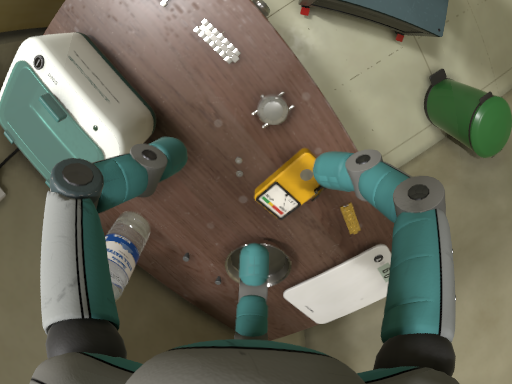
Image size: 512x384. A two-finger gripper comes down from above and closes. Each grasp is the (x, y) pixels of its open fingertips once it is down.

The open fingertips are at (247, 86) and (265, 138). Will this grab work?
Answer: No

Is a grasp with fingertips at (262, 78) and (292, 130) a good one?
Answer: Yes

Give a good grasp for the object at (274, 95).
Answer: [[249, 87], [293, 128]]

